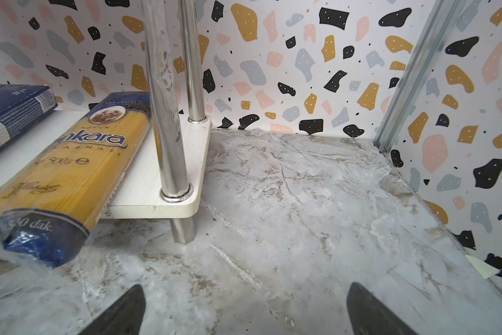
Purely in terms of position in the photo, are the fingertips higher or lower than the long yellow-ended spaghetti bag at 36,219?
lower
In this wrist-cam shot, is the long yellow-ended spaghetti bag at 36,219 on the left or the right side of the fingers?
left
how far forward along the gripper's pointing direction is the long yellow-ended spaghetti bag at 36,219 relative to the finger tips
4.2 centimeters
